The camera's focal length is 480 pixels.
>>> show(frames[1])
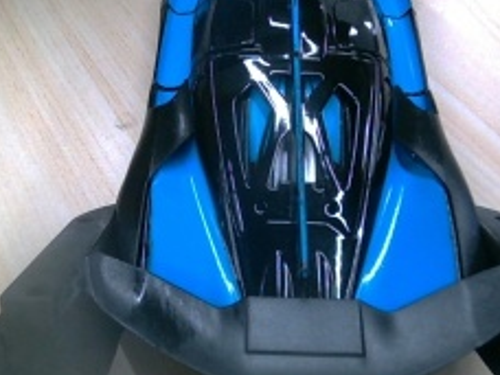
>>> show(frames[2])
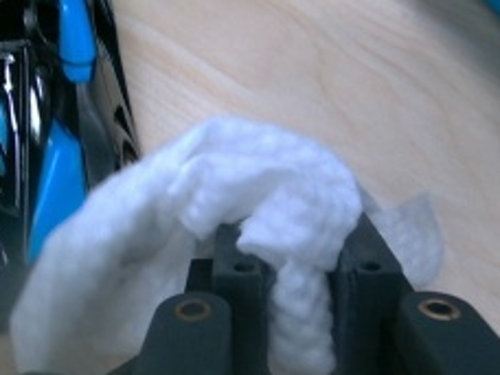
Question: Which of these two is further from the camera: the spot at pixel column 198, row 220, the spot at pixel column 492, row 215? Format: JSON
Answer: {"estimate": "spot at pixel column 492, row 215"}

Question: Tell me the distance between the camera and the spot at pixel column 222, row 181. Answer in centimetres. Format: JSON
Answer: {"estimate_cm": 7.0}

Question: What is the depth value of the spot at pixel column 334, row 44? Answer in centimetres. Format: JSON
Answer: {"estimate_cm": 14.3}

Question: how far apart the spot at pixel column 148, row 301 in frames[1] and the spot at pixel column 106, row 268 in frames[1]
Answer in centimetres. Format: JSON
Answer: {"estimate_cm": 0.8}

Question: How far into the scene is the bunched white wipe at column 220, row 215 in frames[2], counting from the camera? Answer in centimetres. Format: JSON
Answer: {"estimate_cm": 7.0}

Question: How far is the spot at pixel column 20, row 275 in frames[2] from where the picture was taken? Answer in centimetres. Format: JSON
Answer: {"estimate_cm": 9.0}

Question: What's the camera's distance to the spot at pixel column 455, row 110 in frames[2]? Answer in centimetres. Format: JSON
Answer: {"estimate_cm": 12.9}

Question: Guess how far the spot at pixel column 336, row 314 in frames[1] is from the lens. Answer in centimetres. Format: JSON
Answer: {"estimate_cm": 6.8}

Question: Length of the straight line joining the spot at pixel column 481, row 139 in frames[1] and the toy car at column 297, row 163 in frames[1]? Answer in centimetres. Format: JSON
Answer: {"estimate_cm": 6.7}

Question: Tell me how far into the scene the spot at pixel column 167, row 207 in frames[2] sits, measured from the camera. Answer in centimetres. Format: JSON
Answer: {"estimate_cm": 7.3}

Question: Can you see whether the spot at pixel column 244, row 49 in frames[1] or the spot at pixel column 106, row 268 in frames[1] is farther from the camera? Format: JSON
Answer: {"estimate": "spot at pixel column 244, row 49 in frames[1]"}

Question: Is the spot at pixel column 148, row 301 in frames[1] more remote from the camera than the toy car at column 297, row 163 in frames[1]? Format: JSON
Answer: {"estimate": false}

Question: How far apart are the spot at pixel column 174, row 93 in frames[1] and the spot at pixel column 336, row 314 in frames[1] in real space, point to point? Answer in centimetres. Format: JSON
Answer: {"estimate_cm": 5.9}

